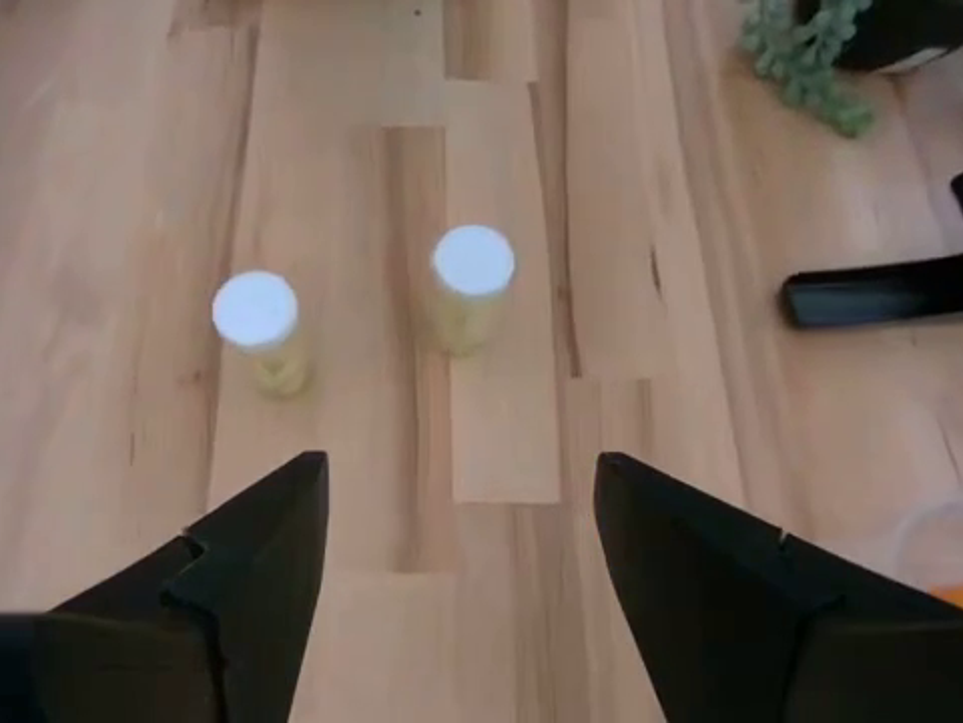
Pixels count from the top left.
Is the white round cap at (474, 260)'s width bigger than 2 inches?
nope

From where this photo was taken, how far away is the white-capped bottle at (255, 302)? Use a full sentence.
From the look of it, the white-capped bottle at (255, 302) is 8.1 inches from the camera.

